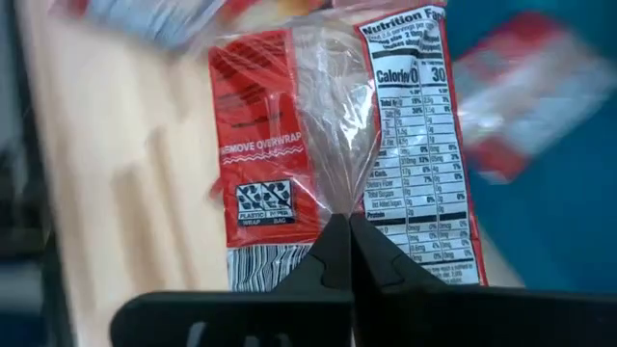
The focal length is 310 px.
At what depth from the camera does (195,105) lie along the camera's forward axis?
31.8 centimetres

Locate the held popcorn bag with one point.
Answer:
[334, 145]

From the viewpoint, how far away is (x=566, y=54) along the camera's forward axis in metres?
0.27

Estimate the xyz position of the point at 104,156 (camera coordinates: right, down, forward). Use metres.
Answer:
(-0.207, -0.018, 0.311)

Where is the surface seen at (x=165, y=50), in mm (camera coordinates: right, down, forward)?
(-158, -136, 337)

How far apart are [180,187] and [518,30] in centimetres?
34.2

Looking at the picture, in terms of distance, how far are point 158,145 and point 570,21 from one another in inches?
15.31

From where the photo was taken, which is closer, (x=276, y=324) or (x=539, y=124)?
(x=276, y=324)

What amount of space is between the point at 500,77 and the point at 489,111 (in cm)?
3.4

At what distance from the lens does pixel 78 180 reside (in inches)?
12.08

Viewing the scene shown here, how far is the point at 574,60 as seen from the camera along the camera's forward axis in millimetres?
265

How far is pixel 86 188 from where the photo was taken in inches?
11.99

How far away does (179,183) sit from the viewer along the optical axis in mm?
302

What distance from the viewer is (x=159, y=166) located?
0.31 metres

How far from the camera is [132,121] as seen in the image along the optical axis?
0.32 metres

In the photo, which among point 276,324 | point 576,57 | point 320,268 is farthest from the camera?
point 576,57

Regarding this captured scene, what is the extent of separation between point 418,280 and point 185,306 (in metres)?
0.05

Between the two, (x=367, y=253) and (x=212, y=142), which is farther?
(x=212, y=142)
